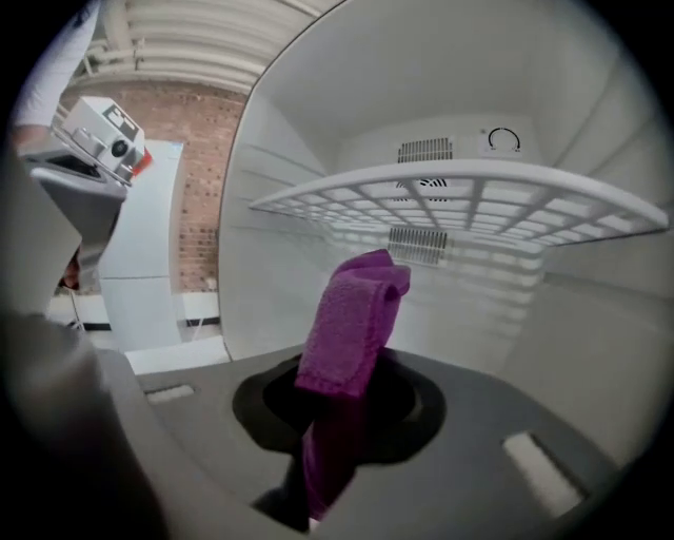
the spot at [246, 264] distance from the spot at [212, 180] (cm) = 155.5
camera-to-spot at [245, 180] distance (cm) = 19.1
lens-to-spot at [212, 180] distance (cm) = 109.7
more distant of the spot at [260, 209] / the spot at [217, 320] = spot at [217, 320]
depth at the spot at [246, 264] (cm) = 22.2
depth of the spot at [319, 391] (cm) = 6.5
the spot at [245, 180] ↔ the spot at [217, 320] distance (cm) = 176.4
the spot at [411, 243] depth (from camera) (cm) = 22.9
